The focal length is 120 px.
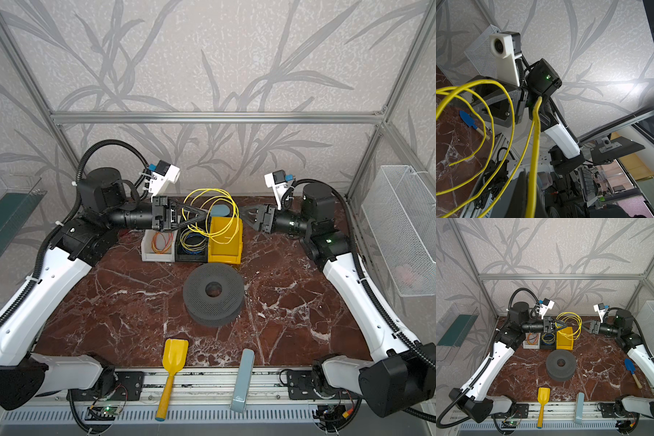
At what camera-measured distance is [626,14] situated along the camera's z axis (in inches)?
23.46

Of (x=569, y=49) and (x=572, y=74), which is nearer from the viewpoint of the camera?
(x=569, y=49)

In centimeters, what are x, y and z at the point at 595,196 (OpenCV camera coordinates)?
(29.8, 49.7, 80.3)

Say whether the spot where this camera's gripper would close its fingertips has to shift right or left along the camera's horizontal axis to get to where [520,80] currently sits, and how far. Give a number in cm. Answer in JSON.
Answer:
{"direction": "left", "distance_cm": 3.2}

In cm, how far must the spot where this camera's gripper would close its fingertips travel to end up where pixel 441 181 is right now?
49.6

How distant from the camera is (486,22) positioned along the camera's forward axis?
0.576m

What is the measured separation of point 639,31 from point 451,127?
0.950m

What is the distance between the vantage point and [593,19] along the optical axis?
1.960 feet

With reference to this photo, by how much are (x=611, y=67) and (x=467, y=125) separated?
79.5 cm

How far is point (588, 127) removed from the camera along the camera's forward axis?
818 millimetres

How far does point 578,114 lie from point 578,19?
459 millimetres

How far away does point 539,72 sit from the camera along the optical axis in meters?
0.268

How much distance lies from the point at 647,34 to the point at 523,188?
81.4cm

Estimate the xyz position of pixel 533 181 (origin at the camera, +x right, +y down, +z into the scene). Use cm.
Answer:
(-0.8, 4.4, 8.0)

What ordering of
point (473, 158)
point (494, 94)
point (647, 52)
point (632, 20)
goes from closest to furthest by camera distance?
point (494, 94) < point (473, 158) < point (632, 20) < point (647, 52)

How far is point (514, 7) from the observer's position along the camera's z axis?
561mm

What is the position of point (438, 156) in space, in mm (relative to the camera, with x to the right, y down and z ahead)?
(-402, 169, 406)

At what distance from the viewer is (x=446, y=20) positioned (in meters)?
0.560

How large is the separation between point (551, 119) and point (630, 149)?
524 mm

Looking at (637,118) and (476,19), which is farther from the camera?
(637,118)

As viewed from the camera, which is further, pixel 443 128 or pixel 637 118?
pixel 637 118

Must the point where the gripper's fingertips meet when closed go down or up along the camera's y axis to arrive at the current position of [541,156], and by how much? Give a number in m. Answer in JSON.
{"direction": "down", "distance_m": 0.134}

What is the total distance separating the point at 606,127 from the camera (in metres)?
0.803

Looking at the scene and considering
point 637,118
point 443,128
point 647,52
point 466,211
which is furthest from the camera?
point 637,118

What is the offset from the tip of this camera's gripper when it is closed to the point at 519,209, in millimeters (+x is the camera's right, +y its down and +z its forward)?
(3, -4, -33)

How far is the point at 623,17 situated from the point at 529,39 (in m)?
0.428

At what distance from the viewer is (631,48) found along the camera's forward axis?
652 millimetres
